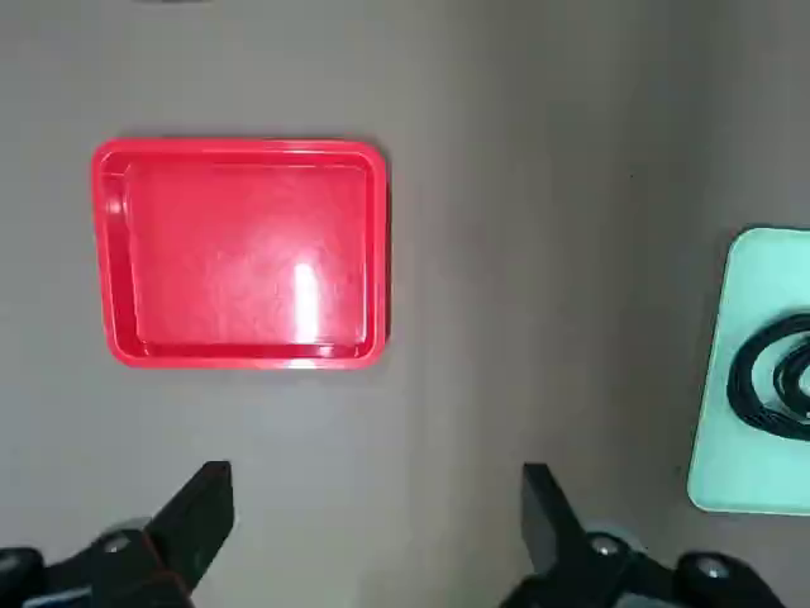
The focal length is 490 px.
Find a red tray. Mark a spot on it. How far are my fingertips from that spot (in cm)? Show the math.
Where the fingertips would meet: at (381, 470), depth ≈ 15.6 cm
Red tray: at (243, 247), depth ≈ 59.5 cm
Forward = object depth - fingertip depth = 59.5 - 15.6 = 43.9 cm
Right of the fingertips ≈ -19.0 cm
Down from the fingertips ≈ -12.8 cm
Total distance = √(forward² + right² + down²) = √(43.9² + (-19.0)² + (-12.8)²) = 49.5 cm
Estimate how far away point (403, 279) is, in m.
0.607
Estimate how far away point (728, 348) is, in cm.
63.3
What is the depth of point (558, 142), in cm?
58.4
